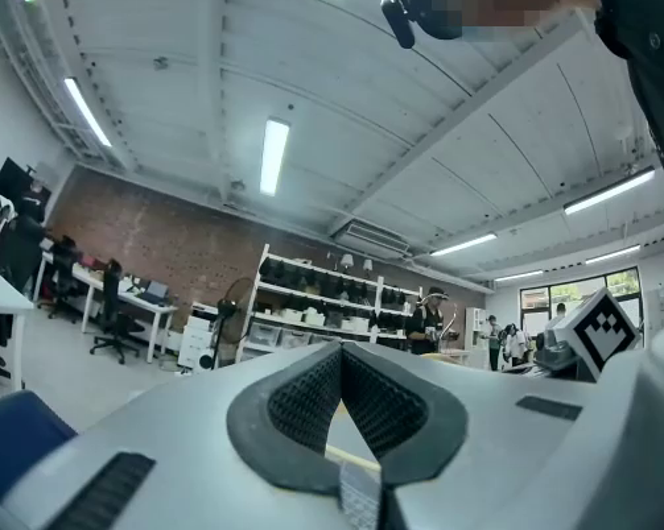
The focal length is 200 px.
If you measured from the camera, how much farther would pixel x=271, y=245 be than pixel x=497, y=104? 8.3 ft
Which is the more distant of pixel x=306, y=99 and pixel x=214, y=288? pixel x=214, y=288
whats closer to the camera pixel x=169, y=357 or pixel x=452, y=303 pixel x=169, y=357
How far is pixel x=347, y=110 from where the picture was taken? 4.9 ft
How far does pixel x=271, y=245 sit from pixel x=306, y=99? 8.4 ft
